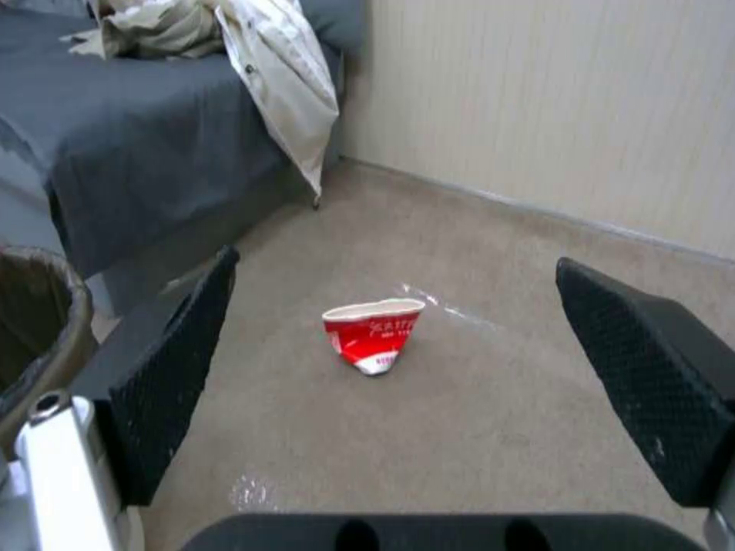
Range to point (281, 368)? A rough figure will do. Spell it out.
Sixty centimetres
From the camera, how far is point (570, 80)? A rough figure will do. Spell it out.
Eighty-four centimetres
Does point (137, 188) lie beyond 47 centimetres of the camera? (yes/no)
Yes
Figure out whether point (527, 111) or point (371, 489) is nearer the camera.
Point (371, 489)
